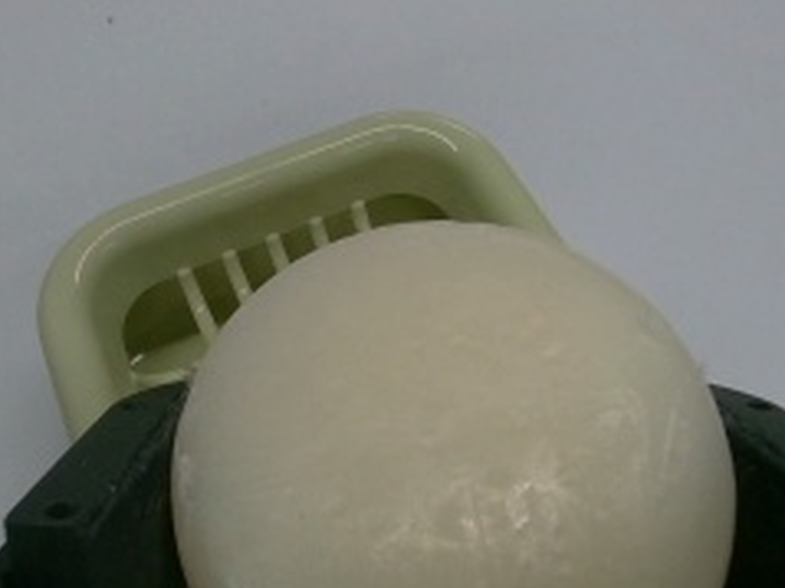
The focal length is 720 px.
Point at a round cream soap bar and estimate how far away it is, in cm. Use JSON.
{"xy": [454, 474], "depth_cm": 6.7}
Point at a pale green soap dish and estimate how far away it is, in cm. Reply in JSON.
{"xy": [165, 264], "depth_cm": 12.7}
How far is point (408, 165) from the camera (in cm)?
13.2
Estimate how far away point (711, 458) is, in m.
0.073
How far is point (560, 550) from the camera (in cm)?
6.5
